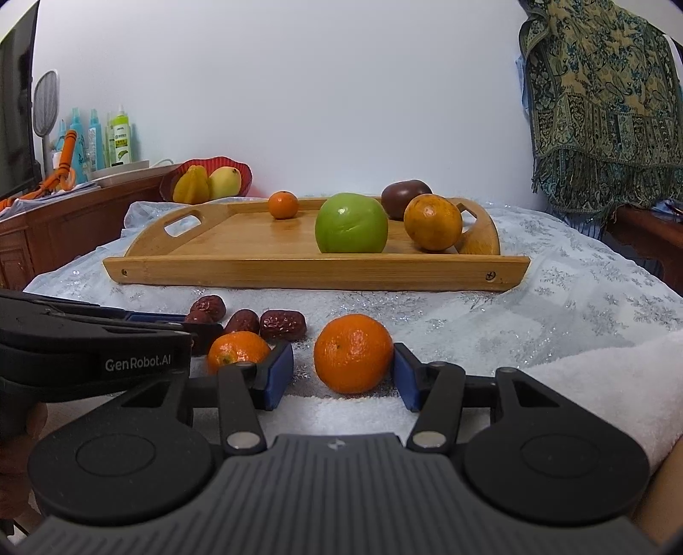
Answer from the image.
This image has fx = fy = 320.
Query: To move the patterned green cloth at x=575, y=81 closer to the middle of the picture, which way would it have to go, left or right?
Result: left
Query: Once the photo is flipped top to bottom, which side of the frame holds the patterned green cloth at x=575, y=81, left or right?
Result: right
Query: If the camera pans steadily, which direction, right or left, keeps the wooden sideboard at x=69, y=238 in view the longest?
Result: left
